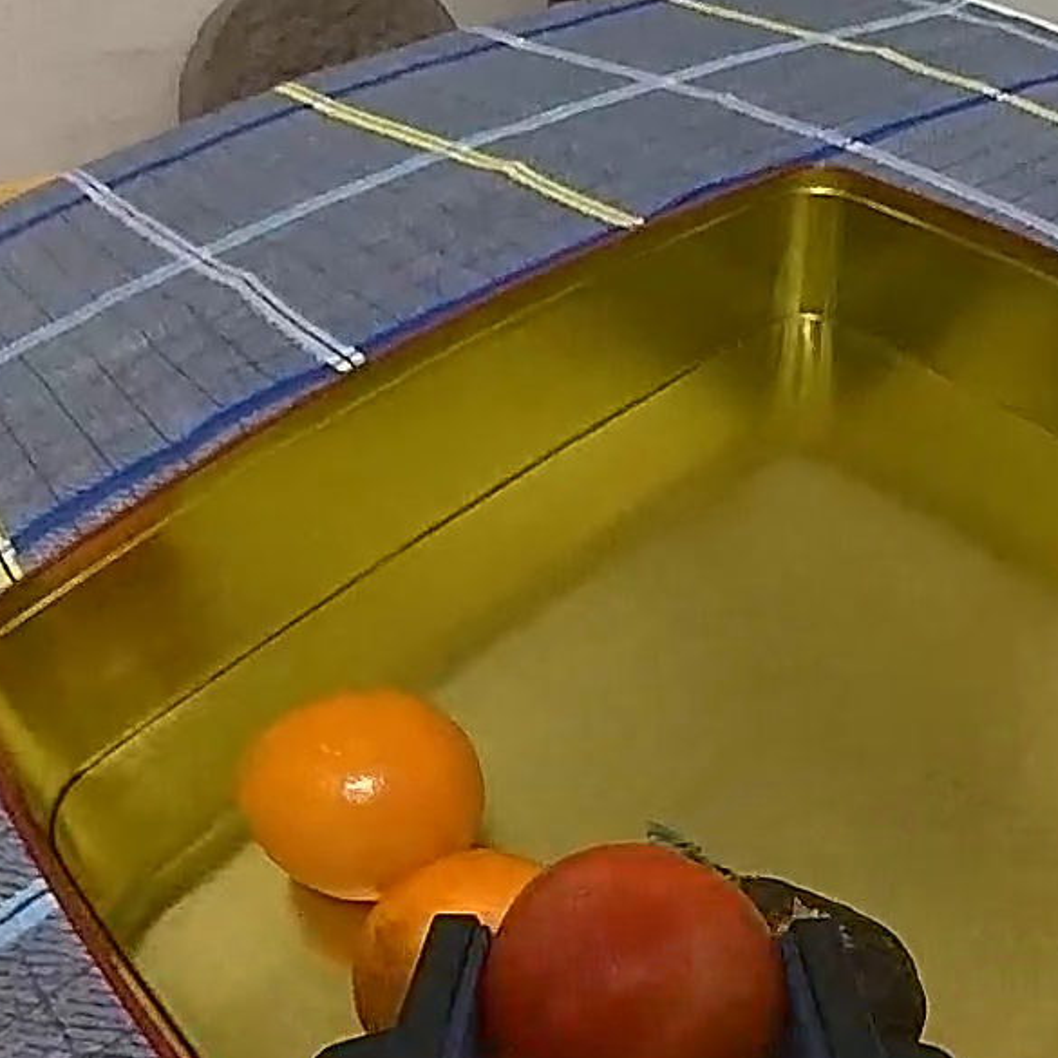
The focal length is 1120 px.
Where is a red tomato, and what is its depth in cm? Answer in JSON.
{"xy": [632, 990], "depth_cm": 10.0}
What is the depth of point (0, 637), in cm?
16.8
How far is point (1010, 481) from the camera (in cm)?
24.9
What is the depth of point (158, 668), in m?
0.20
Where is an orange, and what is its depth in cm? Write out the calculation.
Position in the image: (360, 787)
Opposite edges: (259, 844), (464, 733)
Apparent size = sqrt((464 - 259)^2 + (844 - 733)^2) = 233 px
Actual size ≈ 3.7 cm
Depth = focal length * actual size / apparent size = 1120 * 3.7 / 233 = 17.8 cm
